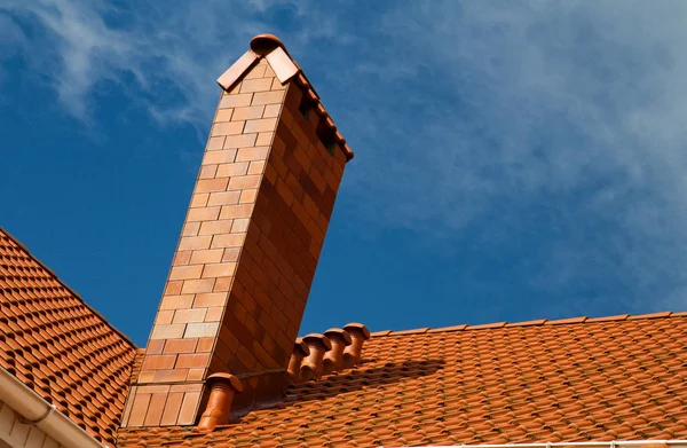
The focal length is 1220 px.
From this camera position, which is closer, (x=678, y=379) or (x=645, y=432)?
(x=645, y=432)

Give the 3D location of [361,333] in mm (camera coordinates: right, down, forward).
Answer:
(208, 1286, 14258)

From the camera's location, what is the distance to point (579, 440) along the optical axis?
350 inches

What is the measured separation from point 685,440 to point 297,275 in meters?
6.08

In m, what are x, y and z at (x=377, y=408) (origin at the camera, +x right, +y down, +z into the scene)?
(0.32, 1.73, 11.45)

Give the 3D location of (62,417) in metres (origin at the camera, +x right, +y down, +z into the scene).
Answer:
(-2.06, 1.42, 8.92)

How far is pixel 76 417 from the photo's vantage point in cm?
1035

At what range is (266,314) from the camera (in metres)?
12.8

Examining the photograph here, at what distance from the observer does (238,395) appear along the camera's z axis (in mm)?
12078

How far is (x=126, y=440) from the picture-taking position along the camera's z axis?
11195 mm

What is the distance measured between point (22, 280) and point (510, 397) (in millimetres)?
5591

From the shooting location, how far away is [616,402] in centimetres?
1021

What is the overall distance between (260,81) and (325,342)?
10.0 ft

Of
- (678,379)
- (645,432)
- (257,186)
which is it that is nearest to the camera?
(645,432)

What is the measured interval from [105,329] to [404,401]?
4868mm

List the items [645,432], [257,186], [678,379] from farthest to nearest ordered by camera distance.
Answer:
[257,186]
[678,379]
[645,432]

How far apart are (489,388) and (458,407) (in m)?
0.70

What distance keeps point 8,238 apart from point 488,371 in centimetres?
601

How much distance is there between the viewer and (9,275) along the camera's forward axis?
13.0m

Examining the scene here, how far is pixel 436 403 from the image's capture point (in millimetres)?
11281

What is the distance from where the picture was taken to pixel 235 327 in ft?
40.3

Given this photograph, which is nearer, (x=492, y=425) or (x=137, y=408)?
(x=492, y=425)
